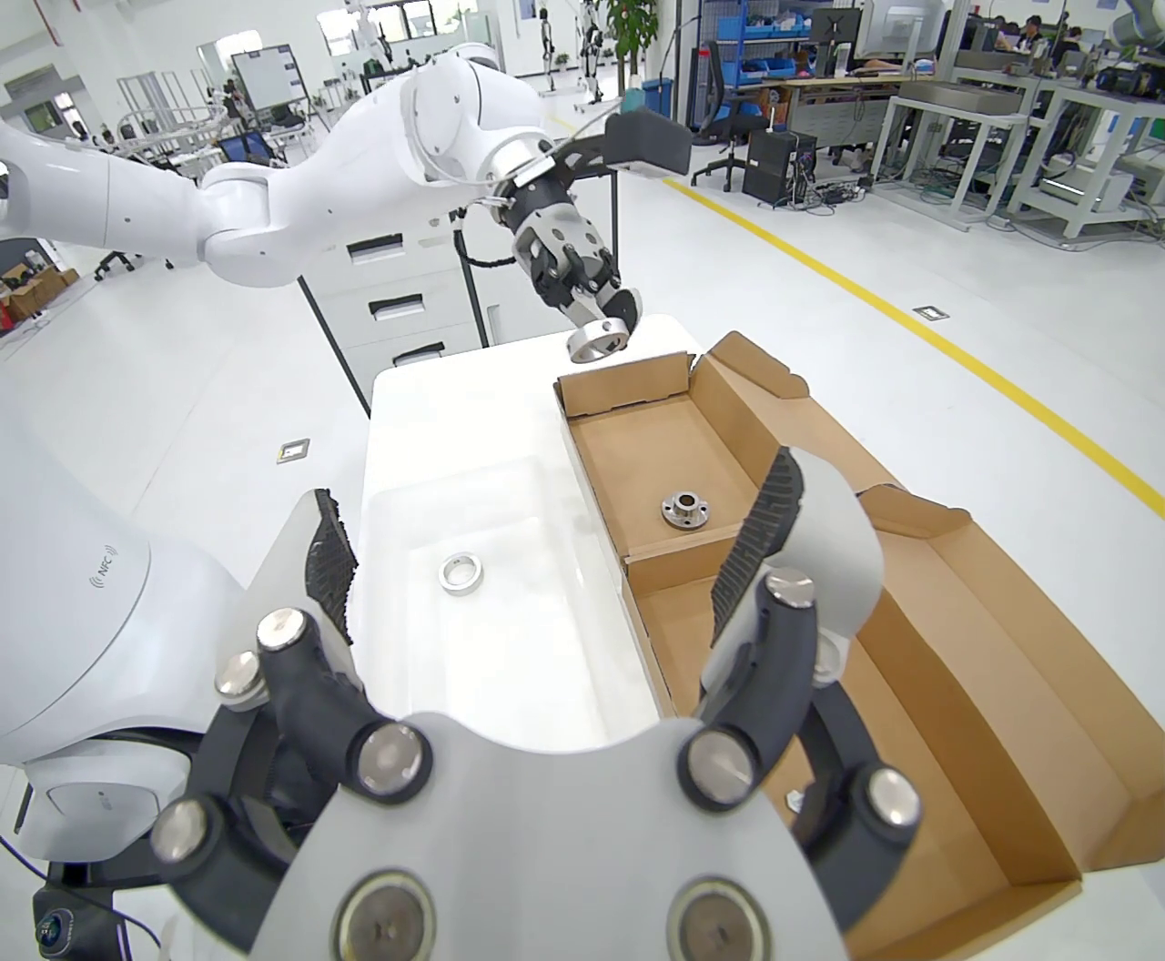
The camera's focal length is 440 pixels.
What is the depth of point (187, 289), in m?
3.28
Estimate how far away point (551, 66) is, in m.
5.01
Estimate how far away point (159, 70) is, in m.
4.30
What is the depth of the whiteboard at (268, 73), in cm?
420.7
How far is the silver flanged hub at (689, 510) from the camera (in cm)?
53.6
